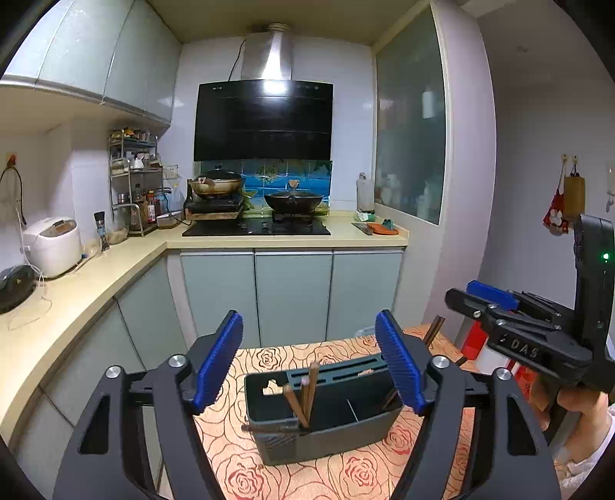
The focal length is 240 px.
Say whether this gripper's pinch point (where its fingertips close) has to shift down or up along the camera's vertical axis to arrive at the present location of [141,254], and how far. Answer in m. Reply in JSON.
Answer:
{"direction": "up", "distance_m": 0.039}

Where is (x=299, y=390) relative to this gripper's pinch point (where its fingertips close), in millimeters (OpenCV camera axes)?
(-8, 125, 116)

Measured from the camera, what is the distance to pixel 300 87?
1.180 m

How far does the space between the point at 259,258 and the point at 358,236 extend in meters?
0.489

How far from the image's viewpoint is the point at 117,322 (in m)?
0.565

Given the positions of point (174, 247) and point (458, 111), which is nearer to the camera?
point (458, 111)

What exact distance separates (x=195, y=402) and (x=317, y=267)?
1.055m

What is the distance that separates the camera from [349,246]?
1.103m

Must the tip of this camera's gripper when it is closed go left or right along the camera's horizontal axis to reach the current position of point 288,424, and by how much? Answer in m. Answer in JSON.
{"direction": "left", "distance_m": 0.020}

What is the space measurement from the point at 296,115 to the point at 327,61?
53.6cm

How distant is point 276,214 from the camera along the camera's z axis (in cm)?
131.2

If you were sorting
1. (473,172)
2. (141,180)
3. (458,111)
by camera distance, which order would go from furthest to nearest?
(141,180) > (473,172) > (458,111)

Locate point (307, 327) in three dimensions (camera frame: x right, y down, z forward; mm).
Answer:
(2, 387, 1229)

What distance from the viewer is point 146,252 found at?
2.653ft

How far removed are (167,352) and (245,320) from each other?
1.455 feet

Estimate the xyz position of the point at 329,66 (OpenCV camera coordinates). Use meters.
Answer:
(0.156, -1.293, 1.244)

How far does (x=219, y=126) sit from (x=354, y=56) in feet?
3.535

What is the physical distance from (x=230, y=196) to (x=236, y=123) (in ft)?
1.553

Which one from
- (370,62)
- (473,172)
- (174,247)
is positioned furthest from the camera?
(370,62)

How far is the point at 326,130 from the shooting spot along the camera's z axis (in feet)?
4.271

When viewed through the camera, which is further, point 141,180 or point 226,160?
point 226,160

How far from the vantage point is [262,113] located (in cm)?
121.0

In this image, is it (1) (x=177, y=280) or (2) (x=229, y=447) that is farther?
(1) (x=177, y=280)

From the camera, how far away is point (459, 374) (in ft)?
0.221

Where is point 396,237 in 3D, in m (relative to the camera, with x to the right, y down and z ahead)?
(0.449, -0.087, 1.135)

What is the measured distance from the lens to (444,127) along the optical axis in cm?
74.6

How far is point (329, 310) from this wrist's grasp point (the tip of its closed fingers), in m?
1.115
